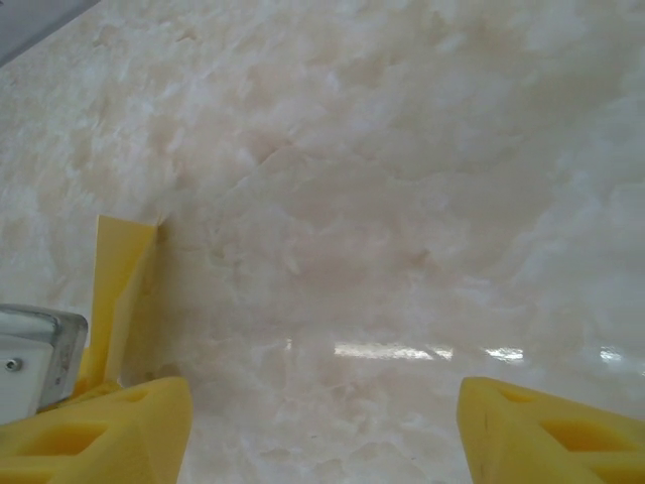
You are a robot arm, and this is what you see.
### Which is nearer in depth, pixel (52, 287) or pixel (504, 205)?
pixel (504, 205)

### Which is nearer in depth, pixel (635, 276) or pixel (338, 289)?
pixel (635, 276)

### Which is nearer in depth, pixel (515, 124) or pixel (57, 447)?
pixel (57, 447)

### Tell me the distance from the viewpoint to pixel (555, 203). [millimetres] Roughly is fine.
approx. 196 mm

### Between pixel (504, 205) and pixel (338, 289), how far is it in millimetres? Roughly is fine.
approx. 105 mm

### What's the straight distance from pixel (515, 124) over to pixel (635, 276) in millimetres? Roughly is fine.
approx. 94 mm

